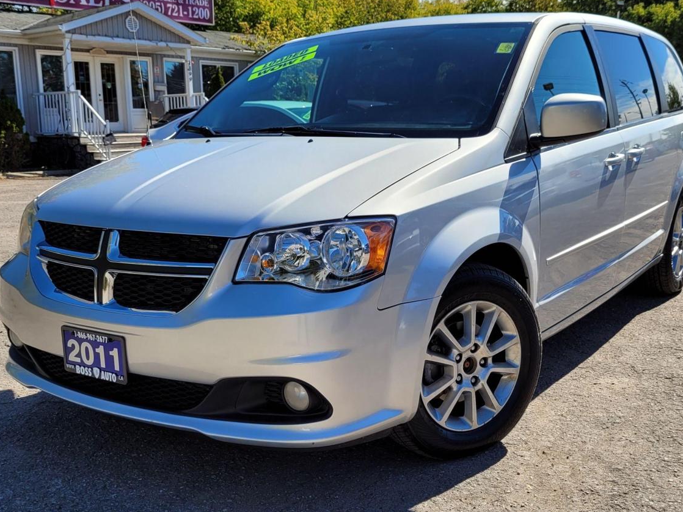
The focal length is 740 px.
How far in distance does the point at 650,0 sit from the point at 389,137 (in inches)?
1797

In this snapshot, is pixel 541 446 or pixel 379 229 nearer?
pixel 379 229

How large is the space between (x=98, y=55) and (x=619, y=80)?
19527 millimetres

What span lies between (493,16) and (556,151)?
3.06 ft

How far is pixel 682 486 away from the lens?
9.04 feet

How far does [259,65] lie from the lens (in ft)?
14.4

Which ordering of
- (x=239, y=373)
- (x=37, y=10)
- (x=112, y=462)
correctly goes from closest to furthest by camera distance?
(x=239, y=373) → (x=112, y=462) → (x=37, y=10)

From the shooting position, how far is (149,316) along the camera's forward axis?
8.28 feet

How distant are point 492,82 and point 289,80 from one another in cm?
124

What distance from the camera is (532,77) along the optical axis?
11.1 ft

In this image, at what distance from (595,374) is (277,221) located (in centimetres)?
225

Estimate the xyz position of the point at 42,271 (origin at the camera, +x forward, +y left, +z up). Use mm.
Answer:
(2916, 1176, -61)

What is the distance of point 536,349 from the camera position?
3.12 m

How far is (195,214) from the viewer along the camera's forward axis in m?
2.57

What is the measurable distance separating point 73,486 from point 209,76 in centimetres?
2431

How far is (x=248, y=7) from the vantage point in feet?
133

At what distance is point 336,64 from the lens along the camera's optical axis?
3.96 m

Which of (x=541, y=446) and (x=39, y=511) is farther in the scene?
(x=541, y=446)

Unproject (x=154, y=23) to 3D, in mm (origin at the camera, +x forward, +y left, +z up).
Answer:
(21631, 5466, 6786)

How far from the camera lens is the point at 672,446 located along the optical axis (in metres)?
3.08

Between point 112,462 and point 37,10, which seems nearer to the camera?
point 112,462

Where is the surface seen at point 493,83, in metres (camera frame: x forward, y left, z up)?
(3.34, -0.69, 0.78)

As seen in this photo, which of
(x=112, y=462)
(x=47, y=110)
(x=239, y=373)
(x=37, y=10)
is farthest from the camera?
(x=37, y=10)
